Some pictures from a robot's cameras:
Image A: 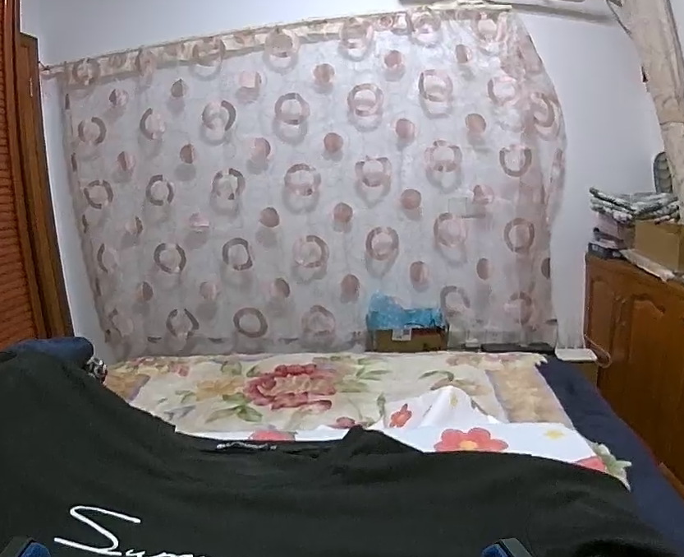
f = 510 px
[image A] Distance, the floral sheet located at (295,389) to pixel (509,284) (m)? 1.22 m
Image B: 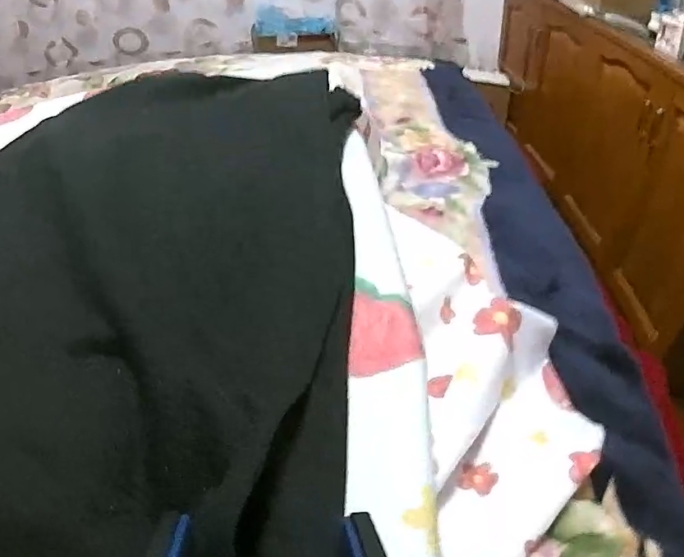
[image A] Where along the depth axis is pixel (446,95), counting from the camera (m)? 2.06 m
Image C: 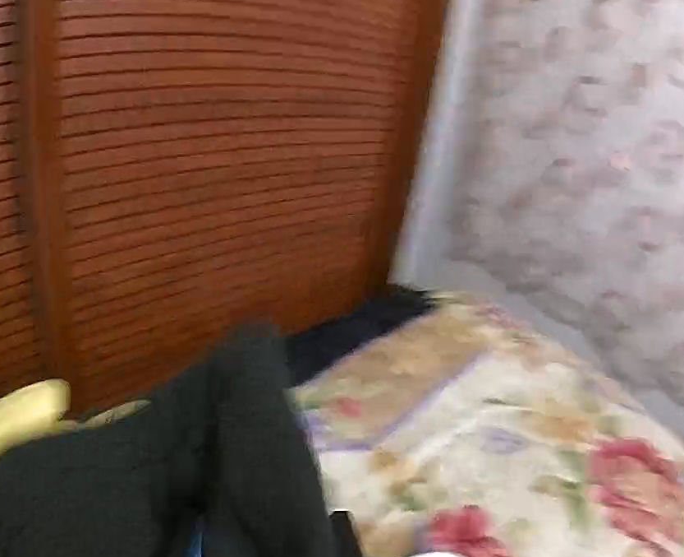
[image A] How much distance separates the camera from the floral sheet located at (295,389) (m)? 1.32 m
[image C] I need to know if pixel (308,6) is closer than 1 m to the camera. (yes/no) yes
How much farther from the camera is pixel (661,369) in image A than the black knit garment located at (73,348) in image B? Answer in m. 1.34 m
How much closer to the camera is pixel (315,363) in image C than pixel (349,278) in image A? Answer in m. 1.33 m
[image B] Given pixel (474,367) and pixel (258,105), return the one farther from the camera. pixel (474,367)
